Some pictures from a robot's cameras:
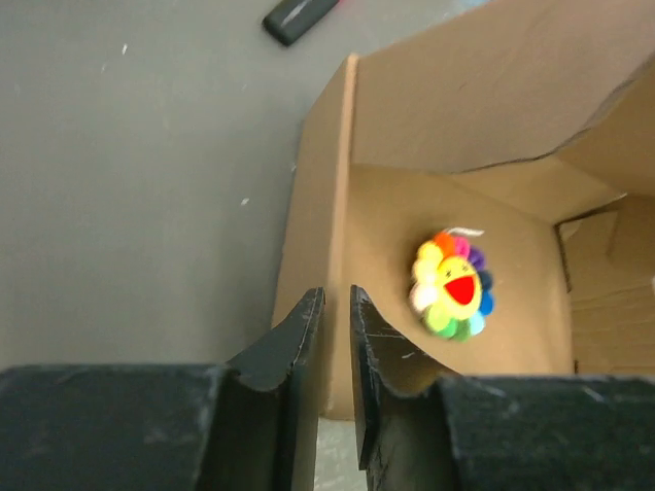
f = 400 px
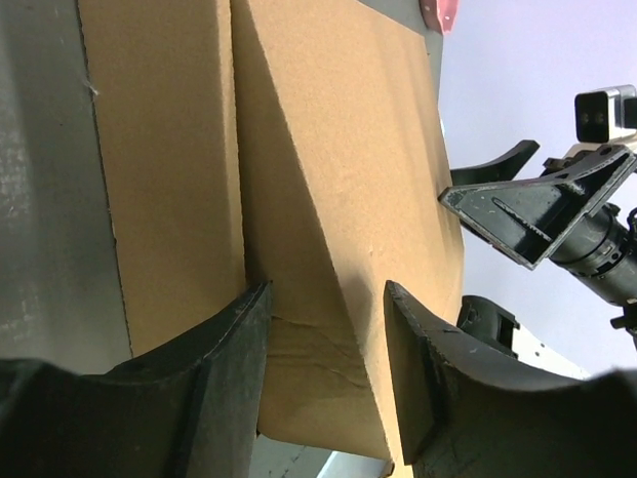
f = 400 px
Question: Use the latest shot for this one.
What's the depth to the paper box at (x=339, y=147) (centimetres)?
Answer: around 15.2 cm

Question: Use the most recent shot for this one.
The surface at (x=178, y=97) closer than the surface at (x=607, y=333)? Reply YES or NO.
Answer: YES

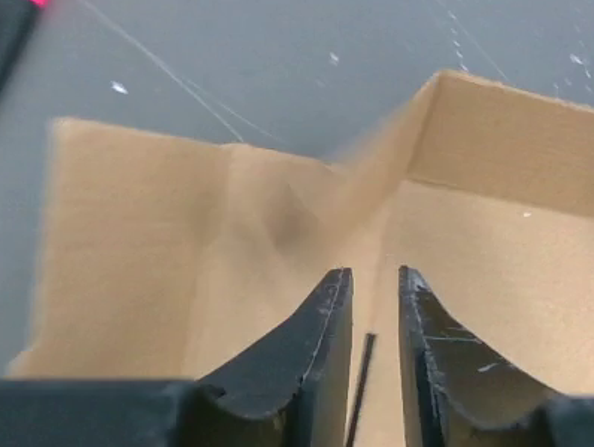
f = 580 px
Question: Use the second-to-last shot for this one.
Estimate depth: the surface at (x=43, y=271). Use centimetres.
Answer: around 13.9 cm

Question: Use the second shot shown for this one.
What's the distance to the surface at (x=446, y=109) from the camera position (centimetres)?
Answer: around 72.4 cm

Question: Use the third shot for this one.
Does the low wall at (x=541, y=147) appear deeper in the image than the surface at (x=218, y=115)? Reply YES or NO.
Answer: NO

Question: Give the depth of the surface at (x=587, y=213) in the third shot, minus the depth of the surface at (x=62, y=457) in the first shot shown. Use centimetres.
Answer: 17.1 cm

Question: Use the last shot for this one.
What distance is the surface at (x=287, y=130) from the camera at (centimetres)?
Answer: around 30.2 cm

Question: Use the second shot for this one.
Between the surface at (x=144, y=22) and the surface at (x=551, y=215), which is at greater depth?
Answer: the surface at (x=551, y=215)

